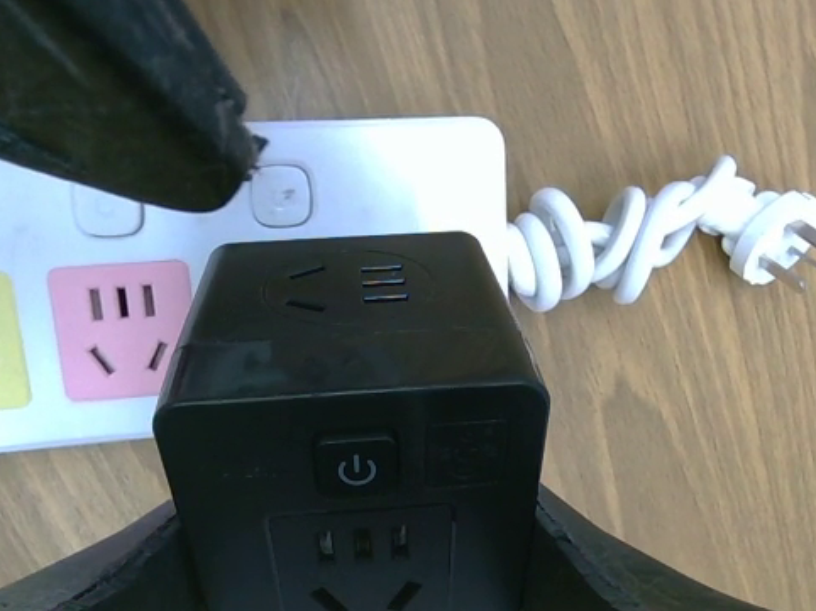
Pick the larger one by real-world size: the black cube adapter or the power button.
The black cube adapter
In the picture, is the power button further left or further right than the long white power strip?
Right
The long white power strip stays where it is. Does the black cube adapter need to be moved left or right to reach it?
Left
